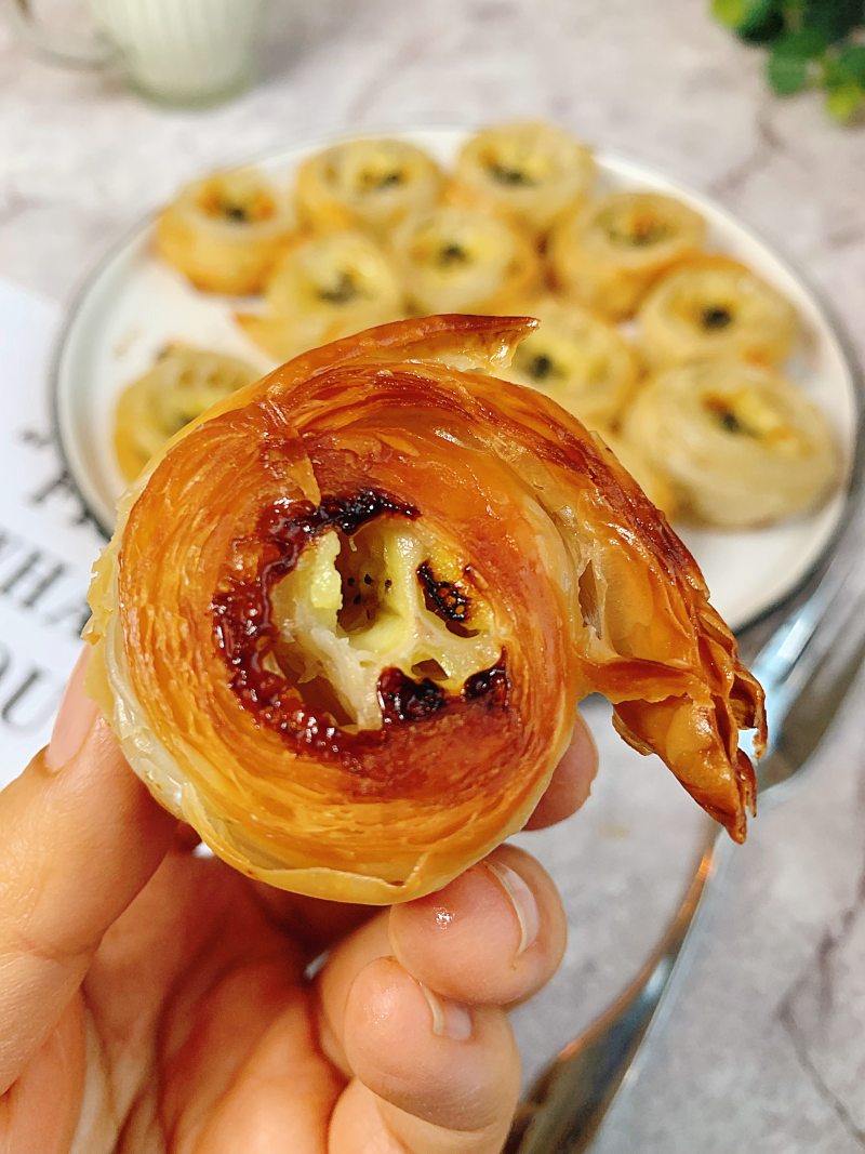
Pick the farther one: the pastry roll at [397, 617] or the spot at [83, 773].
spot at [83, 773]
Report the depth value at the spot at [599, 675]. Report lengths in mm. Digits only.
195
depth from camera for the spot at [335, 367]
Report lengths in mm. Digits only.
195
